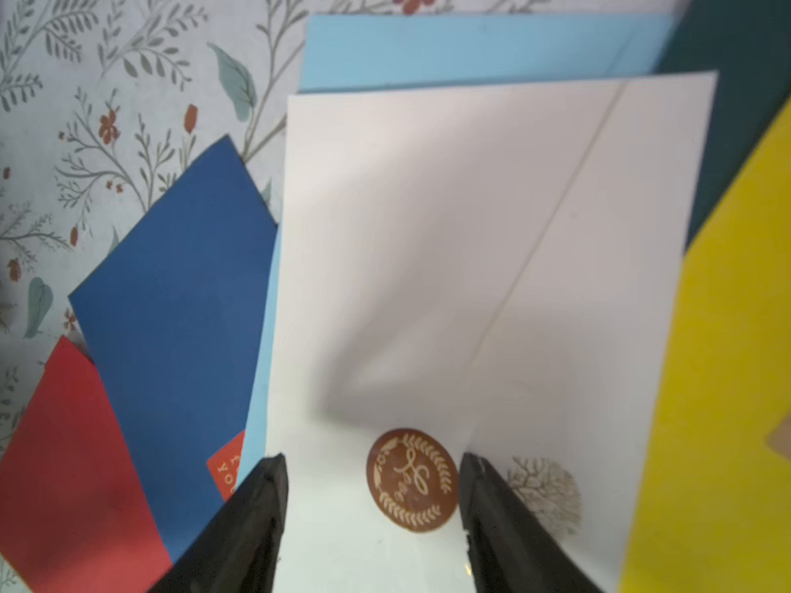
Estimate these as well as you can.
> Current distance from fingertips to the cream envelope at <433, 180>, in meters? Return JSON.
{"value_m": 0.083}
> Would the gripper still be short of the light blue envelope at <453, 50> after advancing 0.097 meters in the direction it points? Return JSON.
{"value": false}
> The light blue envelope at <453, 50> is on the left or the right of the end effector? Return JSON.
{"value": "right"}
